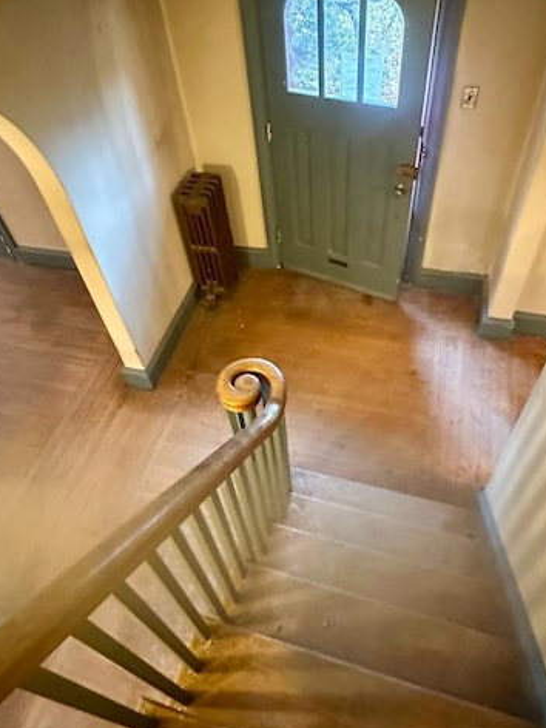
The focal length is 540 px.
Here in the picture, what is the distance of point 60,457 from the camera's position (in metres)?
2.84

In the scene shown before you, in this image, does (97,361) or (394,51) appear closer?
(394,51)

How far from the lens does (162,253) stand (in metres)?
3.03

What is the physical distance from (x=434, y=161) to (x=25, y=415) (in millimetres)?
2643

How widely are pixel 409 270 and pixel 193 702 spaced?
2.63 m

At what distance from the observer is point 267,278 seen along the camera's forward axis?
3578 millimetres

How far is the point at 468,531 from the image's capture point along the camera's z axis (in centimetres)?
219

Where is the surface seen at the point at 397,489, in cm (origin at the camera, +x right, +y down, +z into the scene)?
(58, 58, 257)

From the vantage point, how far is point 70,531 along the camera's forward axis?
2.57 m

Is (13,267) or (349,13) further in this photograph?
(13,267)

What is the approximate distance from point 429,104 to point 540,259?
0.98 meters

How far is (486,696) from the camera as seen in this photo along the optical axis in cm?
156

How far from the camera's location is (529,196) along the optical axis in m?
2.46

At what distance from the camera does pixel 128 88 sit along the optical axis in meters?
2.44

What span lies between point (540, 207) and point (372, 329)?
1.11m

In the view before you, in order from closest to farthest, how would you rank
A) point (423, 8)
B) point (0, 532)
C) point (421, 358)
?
point (423, 8) → point (0, 532) → point (421, 358)

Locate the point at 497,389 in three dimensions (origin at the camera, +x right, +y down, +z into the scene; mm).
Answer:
(1201, 122, 2920)

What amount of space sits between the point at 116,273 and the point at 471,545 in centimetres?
199

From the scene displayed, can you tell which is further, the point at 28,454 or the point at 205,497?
the point at 28,454

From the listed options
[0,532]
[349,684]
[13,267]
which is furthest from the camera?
[13,267]

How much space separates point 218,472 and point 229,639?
2.31ft

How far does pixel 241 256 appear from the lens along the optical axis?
3.61 metres

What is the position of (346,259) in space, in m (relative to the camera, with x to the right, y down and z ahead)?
(0.45, -0.66, 3.32)
